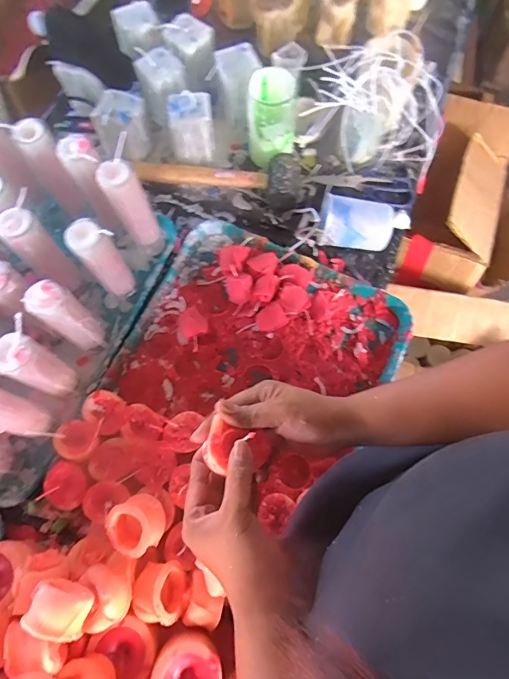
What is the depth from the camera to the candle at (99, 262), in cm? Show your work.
Edges: (72, 222), (133, 289)
Physical size parallel to the image plane: about 11.6 cm
Apparent size = sqrt((133 - 72)^2 + (289 - 222)^2) = 91 px
Focal length: about 420 px
Depth = focal length * physical size / apparent size = 420 * 11.6 / 91 = 53.5 cm
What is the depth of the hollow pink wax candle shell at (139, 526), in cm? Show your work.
Edges: (135, 494), (135, 558)
Physical size parallel to the image plane: about 7.0 cm
Apparent size = 558 - 494 = 64 px
Depth = focal length * physical size / apparent size = 420 * 7.0 / 64 = 45.9 cm
